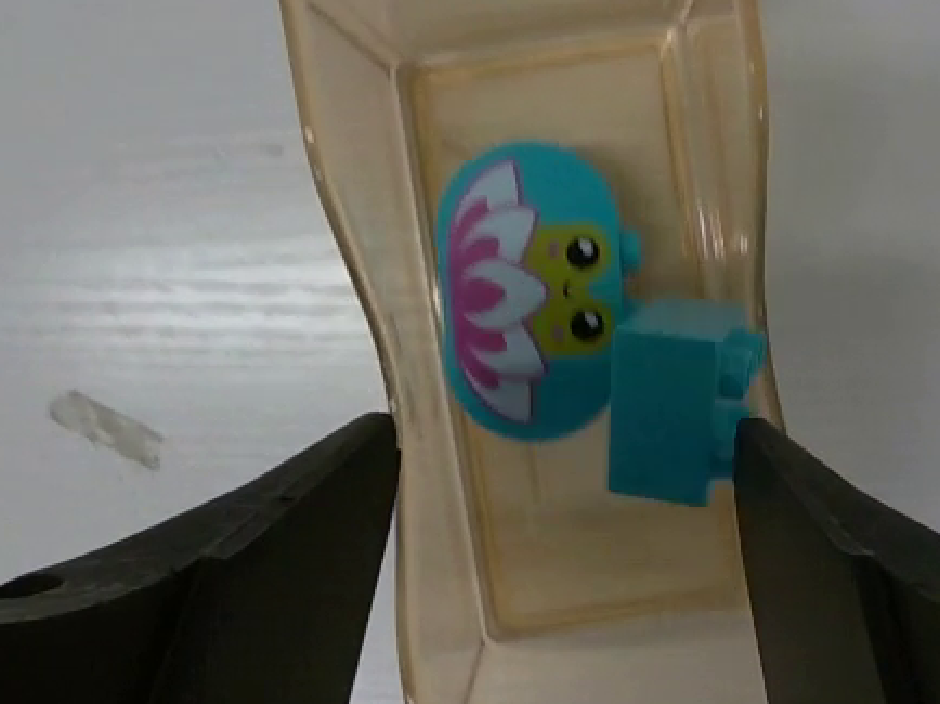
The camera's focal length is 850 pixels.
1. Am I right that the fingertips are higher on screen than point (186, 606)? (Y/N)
Y
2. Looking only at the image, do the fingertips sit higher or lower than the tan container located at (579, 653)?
higher
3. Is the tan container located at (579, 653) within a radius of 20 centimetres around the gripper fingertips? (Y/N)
Y
